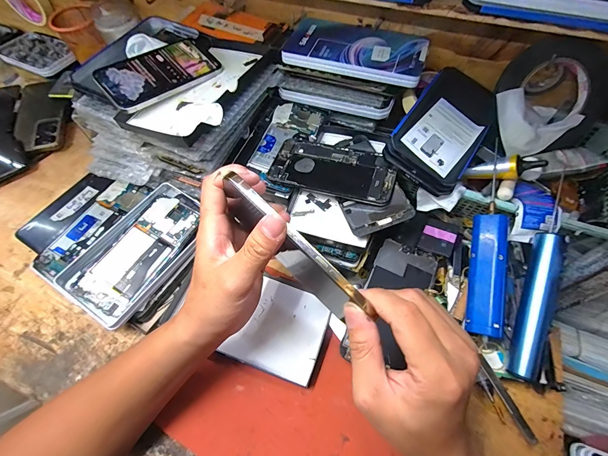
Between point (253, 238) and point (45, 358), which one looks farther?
point (45, 358)

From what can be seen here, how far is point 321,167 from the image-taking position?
0.40 meters

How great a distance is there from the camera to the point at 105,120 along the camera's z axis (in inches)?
15.06

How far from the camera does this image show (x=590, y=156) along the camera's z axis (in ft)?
1.27

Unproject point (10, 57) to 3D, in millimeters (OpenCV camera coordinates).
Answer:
(-595, -346, 622)

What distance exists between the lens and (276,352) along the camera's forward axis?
0.34 m

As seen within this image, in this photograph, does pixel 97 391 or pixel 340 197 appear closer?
pixel 97 391

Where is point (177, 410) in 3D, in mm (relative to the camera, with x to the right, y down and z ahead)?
(-131, 189, 317)

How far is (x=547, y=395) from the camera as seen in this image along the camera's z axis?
0.32m

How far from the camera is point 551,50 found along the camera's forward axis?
341mm

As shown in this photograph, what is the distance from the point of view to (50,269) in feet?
1.25

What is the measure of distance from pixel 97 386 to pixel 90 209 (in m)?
0.26

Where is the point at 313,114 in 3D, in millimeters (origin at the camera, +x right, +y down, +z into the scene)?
(14, -170, 460)

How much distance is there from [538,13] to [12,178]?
73.2cm

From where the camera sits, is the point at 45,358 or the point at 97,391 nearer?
the point at 97,391

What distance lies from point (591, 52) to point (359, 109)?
26.5cm

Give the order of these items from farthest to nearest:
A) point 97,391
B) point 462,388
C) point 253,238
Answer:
point 97,391 > point 253,238 > point 462,388

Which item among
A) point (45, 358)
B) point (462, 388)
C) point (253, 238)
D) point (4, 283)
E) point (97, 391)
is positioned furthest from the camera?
point (4, 283)

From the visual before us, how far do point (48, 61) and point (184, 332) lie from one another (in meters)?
0.70

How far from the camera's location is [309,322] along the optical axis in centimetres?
35.7

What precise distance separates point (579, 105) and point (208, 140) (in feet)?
1.48

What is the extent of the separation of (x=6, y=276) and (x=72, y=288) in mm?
138

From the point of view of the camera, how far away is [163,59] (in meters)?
0.39
